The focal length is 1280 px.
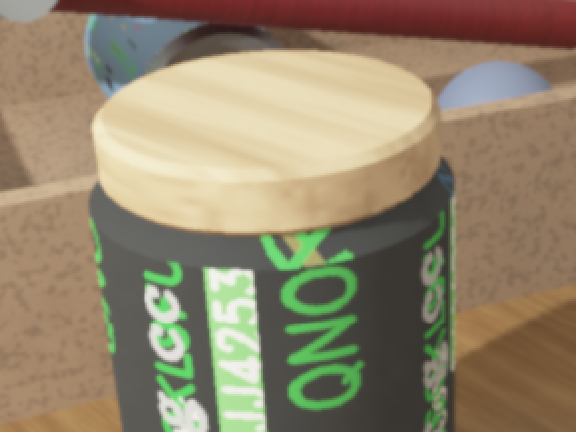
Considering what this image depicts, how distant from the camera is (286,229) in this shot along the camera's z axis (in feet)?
0.850

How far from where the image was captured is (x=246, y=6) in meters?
0.522

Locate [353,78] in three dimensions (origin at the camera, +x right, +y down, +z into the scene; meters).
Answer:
(0.015, -0.032, 0.300)

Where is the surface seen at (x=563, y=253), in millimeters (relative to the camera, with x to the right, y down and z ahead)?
(102, 14, 468)

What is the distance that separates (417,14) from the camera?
568 millimetres

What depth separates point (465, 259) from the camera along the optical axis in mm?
454

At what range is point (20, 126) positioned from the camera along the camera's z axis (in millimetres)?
648

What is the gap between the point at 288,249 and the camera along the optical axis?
261 millimetres

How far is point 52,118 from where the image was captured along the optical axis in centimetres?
65.6

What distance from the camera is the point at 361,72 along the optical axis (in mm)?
304

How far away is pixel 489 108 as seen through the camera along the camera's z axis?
0.437 meters
